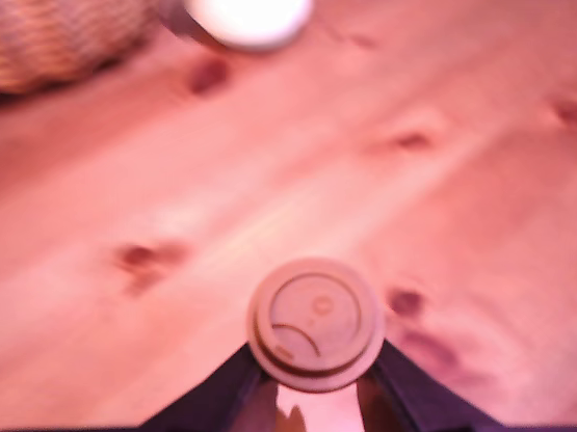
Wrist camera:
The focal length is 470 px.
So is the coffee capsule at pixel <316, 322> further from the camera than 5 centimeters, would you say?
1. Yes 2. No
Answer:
1. Yes
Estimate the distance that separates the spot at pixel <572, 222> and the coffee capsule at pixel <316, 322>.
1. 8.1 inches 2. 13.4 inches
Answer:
1. 8.1 inches
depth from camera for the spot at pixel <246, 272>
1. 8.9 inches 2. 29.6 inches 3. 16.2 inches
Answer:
1. 8.9 inches
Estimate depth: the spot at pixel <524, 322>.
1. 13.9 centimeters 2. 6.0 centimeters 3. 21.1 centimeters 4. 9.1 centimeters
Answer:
3. 21.1 centimeters
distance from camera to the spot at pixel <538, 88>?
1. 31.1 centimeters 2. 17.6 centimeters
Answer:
1. 31.1 centimeters
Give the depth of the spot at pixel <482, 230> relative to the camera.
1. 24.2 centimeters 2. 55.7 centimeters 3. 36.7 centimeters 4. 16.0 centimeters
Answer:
1. 24.2 centimeters
